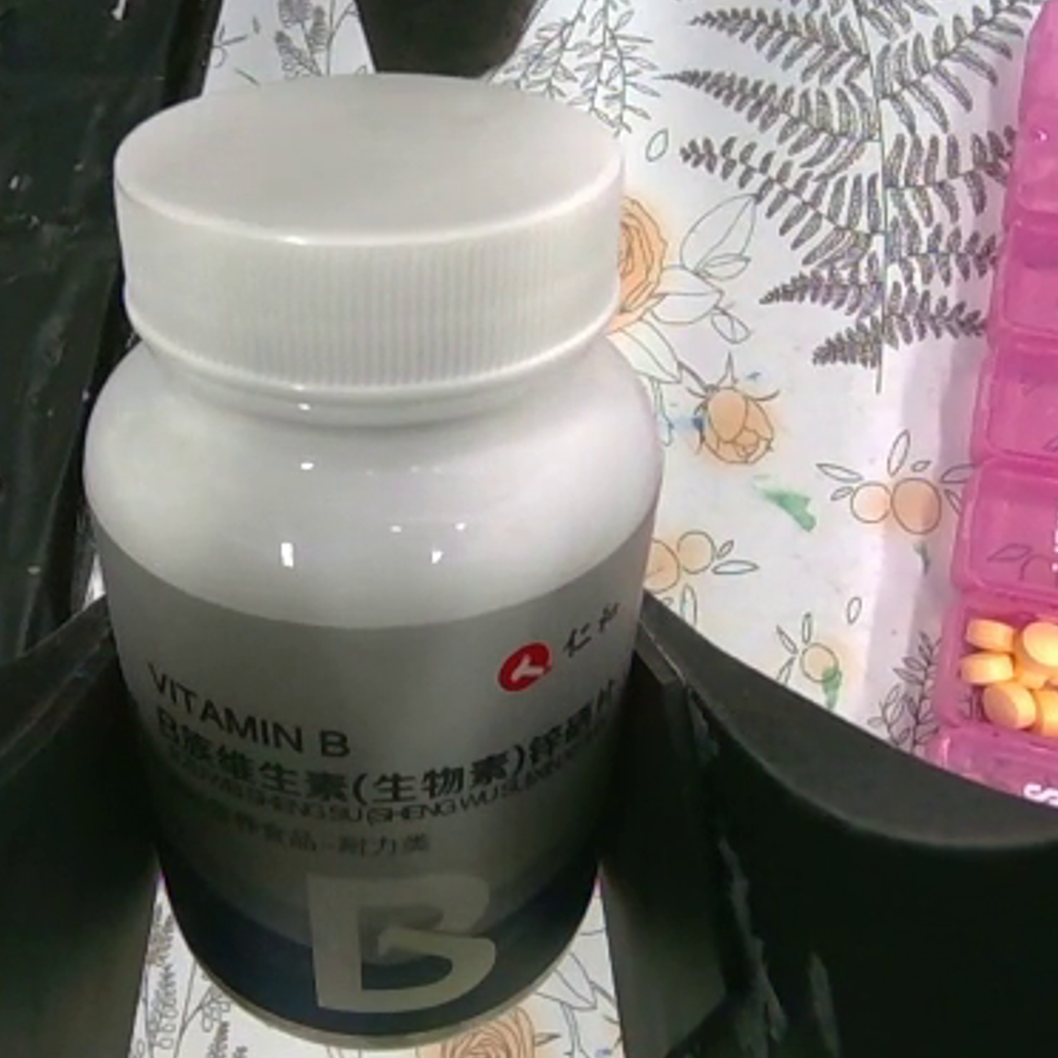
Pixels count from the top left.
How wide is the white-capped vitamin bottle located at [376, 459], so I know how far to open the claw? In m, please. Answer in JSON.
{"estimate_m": 0.044}
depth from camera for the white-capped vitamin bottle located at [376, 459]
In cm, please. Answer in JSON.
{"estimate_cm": 7.9}
